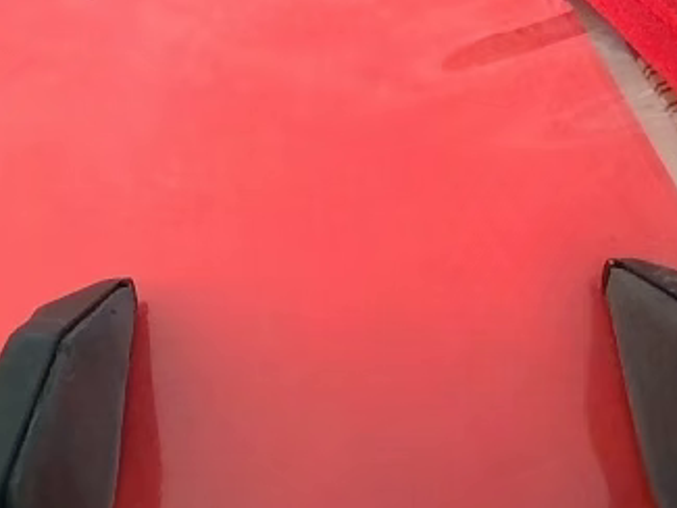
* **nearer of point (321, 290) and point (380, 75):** Point (321, 290)
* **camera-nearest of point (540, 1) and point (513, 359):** Point (513, 359)
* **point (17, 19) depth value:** 17.9 cm
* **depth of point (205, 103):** 16.1 cm
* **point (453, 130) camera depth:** 15.7 cm
